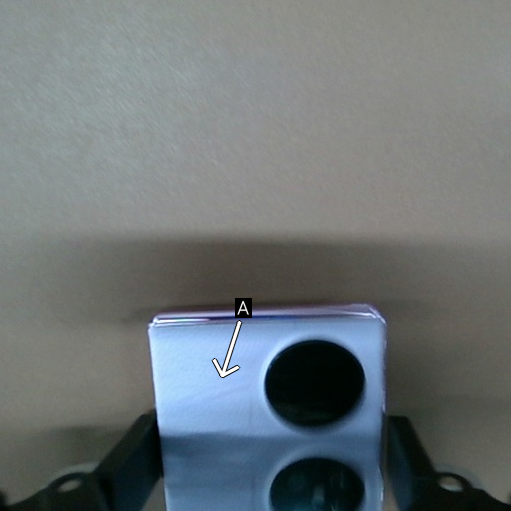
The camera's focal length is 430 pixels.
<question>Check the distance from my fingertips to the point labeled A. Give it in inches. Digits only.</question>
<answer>1.9</answer>
